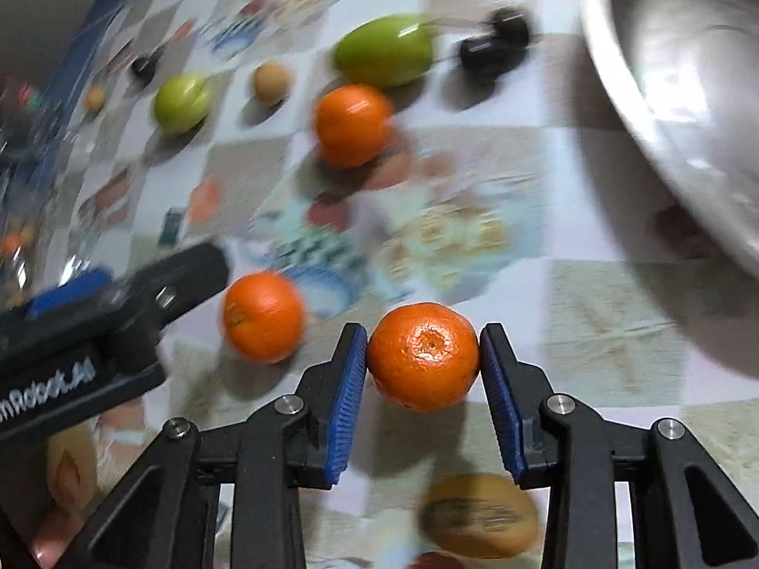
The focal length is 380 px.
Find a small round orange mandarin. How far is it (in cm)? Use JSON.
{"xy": [423, 356], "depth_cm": 10.8}
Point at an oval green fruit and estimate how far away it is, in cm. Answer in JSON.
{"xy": [386, 51], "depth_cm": 15.9}
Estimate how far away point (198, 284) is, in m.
0.103
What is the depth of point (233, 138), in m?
0.207
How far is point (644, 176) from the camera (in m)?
0.148
